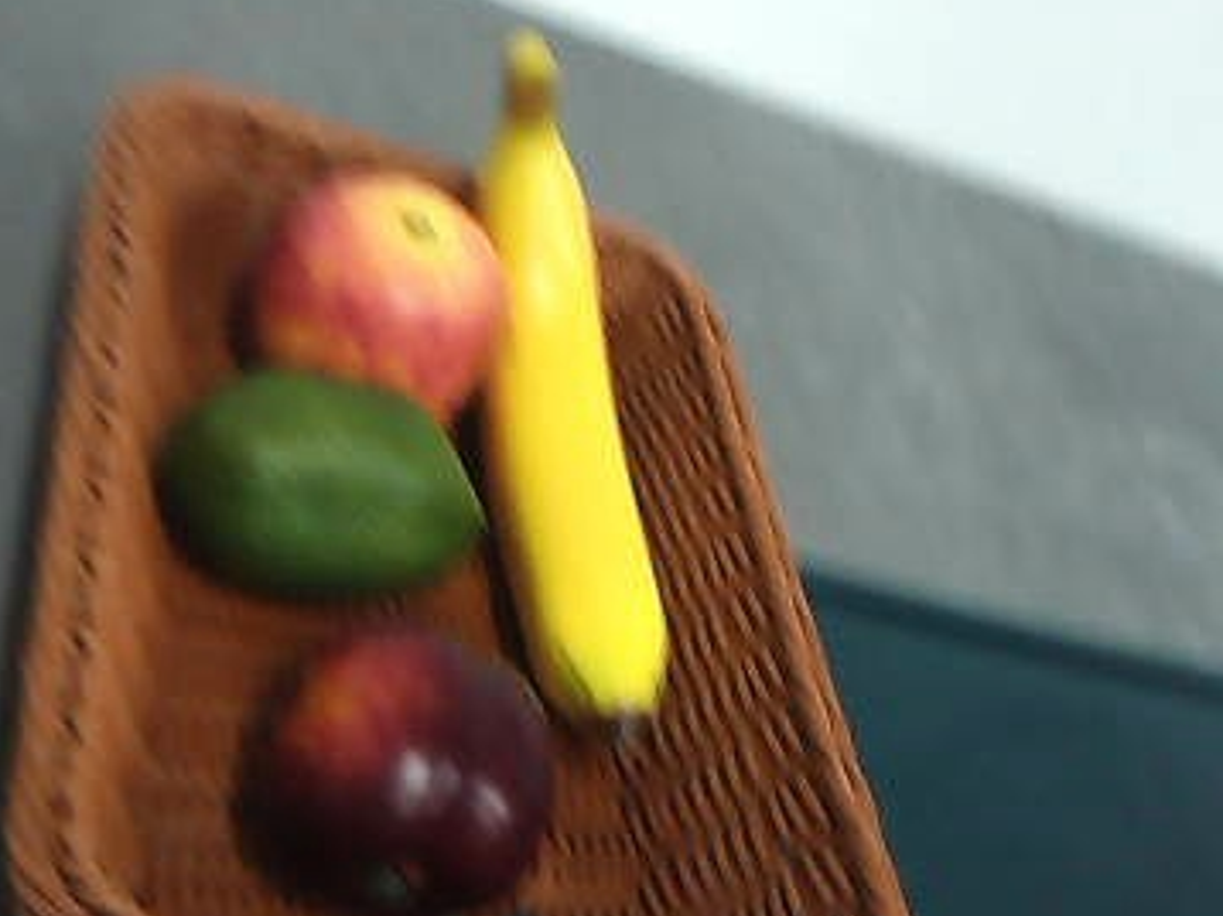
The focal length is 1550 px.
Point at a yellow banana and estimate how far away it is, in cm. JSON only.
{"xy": [565, 405], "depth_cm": 42.9}
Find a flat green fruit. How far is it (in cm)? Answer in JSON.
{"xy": [326, 487], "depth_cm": 36.7}
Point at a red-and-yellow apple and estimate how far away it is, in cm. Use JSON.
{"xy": [377, 288], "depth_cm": 40.1}
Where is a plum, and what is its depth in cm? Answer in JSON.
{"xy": [404, 770], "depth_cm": 31.6}
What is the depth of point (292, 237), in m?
0.41
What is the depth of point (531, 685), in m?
0.42
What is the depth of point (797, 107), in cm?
78.7
